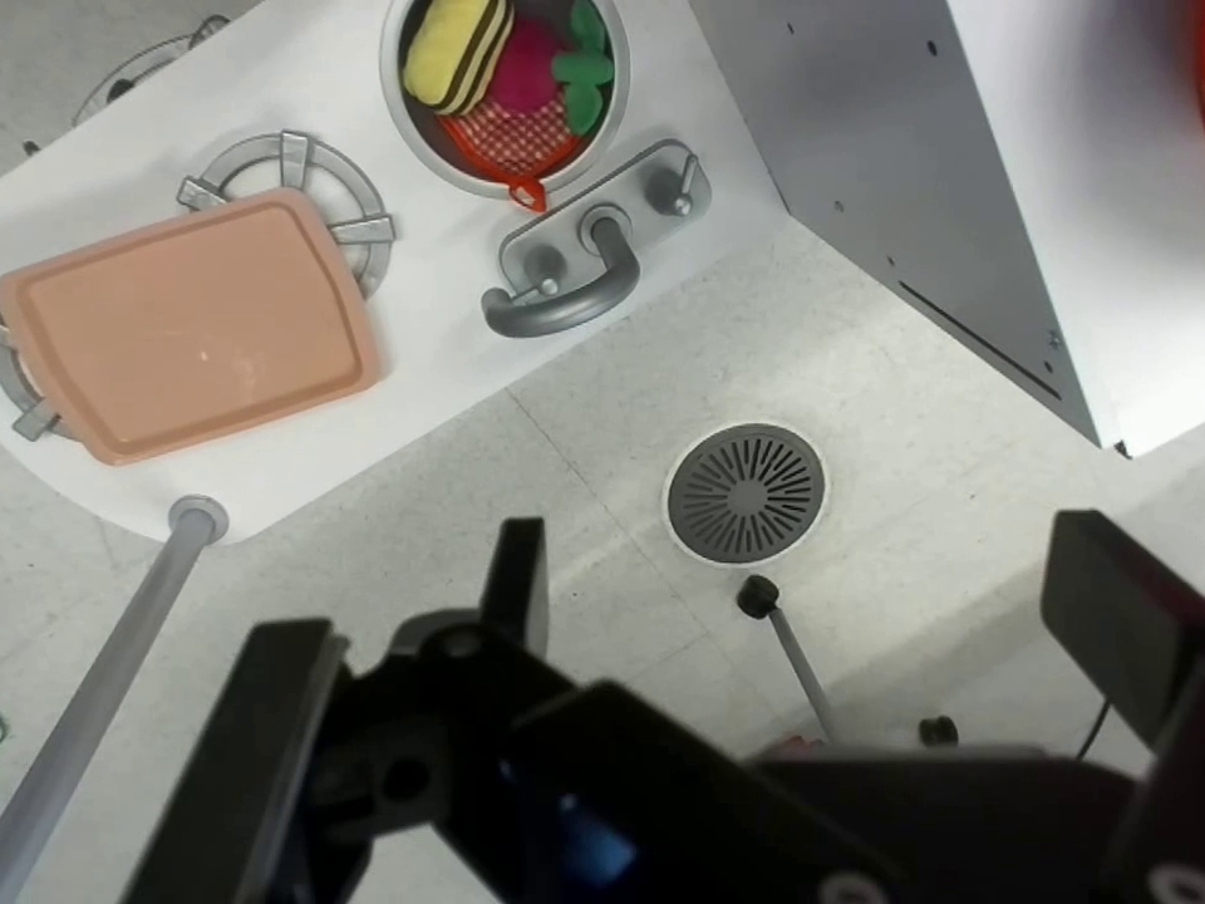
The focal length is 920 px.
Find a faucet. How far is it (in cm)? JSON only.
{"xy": [574, 308], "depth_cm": 51.9}
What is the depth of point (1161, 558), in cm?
137.1
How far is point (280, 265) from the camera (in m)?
0.618
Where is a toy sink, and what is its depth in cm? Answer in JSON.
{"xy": [392, 93], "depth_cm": 60.3}
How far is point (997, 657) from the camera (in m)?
1.431
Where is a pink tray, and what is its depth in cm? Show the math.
Pixel: (191, 328)
Edge pixels: (30, 381), (354, 277)
Size in pixels = sqrt((354 - 30)^2 + (381 - 277)^2) = 340 px
Actual size ≈ 23.2 cm
Distance from the camera = focal length * actual size / size in pixels = 920 * 23.2 / 340 = 62.8 cm
